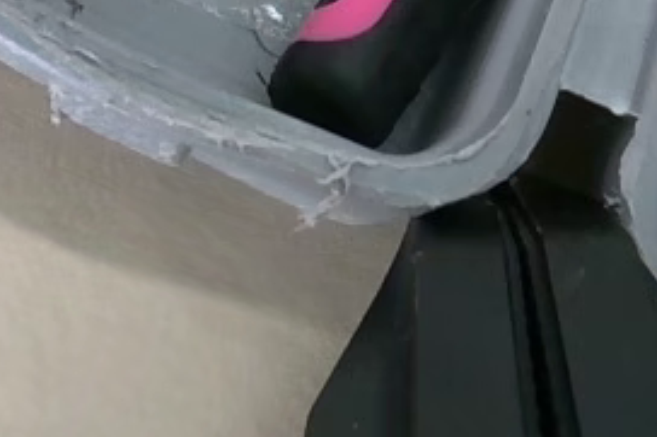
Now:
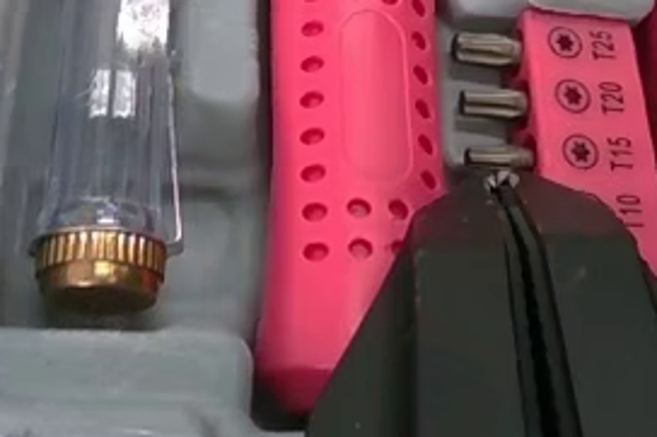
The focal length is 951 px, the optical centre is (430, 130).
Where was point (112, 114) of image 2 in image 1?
out of view
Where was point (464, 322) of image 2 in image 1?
on the gripper
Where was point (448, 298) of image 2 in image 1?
on the gripper
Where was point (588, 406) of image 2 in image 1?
on the gripper
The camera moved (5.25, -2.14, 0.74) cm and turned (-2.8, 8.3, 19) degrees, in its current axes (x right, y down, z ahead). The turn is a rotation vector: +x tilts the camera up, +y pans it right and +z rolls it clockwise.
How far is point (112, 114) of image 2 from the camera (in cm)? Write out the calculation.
In image 1: out of view, so can't triangulate
Estimated depth ≈ 9.5 cm
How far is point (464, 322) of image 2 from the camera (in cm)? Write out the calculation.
In image 1: it moves with the camera, so can't triangulate
Estimated depth ≈ 6.8 cm
